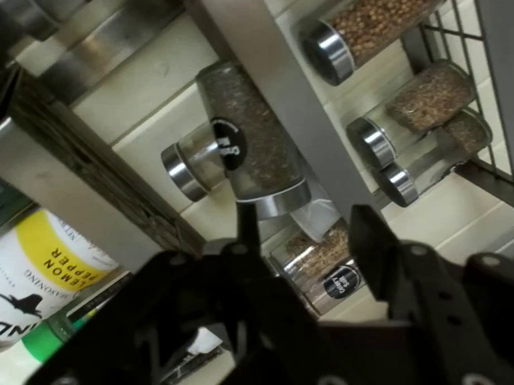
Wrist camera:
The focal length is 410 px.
Query: Estimate how far from the lens the lids is. Answer in a sentence.
Result: It's about 254 millimeters away.
Query: How about the lids, does it exceed 30 millimeters across? Write 1 for yes and 0 for no.
Result: 1
